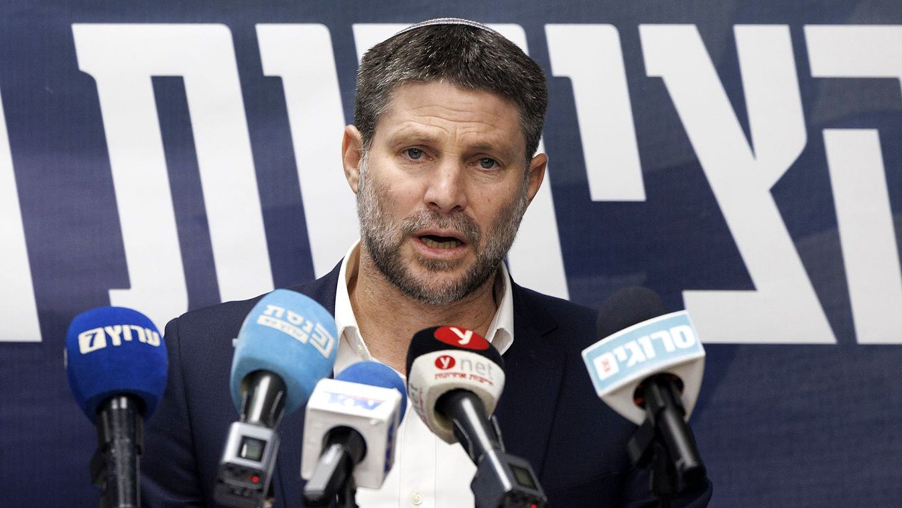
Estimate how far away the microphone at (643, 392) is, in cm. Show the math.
Edge pixels: (615, 292), (700, 486)
Actual size across the line of sight ~ 14.9 cm
Size in the image = sqrt((700 - 615)**2 + (486 - 292)**2) = 212 px
Focal length ~ 4330 px
Depth = focal length * actual size / size in the image = 4330 * 14.9 / 212 = 304.3 cm
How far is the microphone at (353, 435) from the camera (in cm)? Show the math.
Edge pixels: (360, 361), (346, 507)
Actual size across the line of sight ~ 10.2 cm
Size in the image = sqrt((360 - 346)**2 + (507 - 361)**2) = 147 px
Depth = focal length * actual size / size in the image = 4330 * 10.2 / 147 = 300.4 cm
